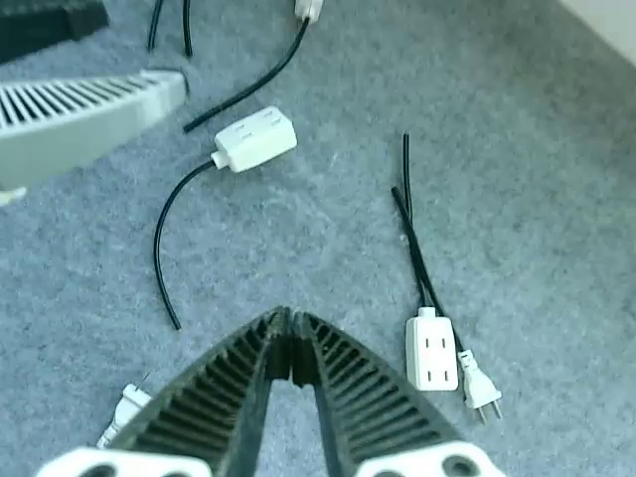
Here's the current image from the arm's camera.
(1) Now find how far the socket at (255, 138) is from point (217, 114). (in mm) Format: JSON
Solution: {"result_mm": 47}
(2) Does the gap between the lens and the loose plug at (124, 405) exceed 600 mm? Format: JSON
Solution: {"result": false}
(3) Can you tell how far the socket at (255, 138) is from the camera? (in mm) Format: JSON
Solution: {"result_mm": 289}
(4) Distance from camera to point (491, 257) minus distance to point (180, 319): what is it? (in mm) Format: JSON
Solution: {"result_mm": 58}
